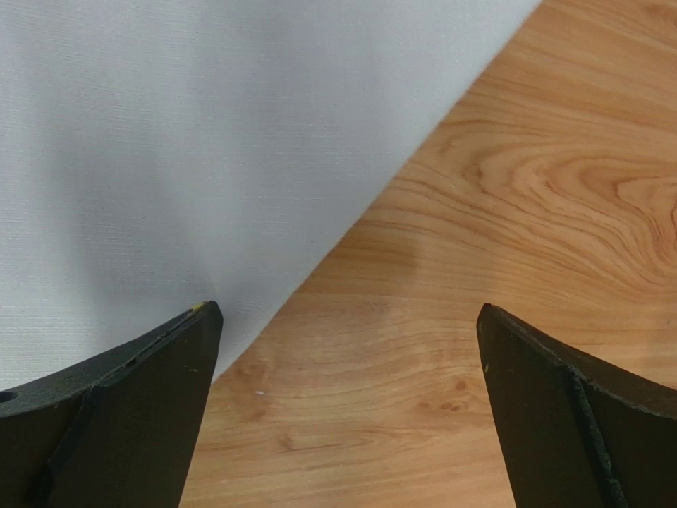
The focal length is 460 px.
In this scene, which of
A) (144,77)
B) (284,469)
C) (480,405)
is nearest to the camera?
(144,77)

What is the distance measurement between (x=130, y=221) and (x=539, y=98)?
0.150m

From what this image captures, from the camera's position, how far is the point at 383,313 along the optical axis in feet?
0.575

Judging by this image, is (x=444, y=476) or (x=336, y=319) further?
(x=444, y=476)

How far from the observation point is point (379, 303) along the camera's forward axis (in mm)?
174

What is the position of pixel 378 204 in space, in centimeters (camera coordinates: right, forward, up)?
(1.4, 16.2, 1.8)

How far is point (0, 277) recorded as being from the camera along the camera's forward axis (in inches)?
5.22

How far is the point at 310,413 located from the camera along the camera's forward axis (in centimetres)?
17.8

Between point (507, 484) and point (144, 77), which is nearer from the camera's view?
point (144, 77)

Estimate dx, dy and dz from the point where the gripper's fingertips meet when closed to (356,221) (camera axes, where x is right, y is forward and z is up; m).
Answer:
(0.003, 0.013, 0.032)

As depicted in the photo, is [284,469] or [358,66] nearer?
[358,66]

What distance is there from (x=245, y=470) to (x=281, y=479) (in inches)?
0.63

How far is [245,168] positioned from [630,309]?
0.194 metres

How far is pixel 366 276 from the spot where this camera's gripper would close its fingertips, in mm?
24

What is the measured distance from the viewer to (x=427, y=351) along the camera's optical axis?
7.35 inches

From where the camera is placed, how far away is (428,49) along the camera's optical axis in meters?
0.152

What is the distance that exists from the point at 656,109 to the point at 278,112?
16.1cm

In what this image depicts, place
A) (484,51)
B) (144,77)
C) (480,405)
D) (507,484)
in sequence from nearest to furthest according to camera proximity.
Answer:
1. (144,77)
2. (484,51)
3. (480,405)
4. (507,484)

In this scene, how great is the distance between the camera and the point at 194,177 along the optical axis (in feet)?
0.463

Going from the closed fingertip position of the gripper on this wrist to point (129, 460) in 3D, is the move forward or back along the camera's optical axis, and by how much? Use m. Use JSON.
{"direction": "back", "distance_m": 0.059}

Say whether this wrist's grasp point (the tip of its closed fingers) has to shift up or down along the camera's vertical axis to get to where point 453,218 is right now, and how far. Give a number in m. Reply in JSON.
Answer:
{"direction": "up", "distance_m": 0.034}

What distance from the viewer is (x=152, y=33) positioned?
0.127 meters

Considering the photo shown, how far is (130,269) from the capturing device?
14.3 cm

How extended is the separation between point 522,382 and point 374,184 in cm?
8.2

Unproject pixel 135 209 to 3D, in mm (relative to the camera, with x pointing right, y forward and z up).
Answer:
(-61, 139, 13)

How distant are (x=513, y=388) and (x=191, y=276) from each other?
0.102 meters

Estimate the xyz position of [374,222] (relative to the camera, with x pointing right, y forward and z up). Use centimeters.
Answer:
(1.3, 16.4, 1.1)
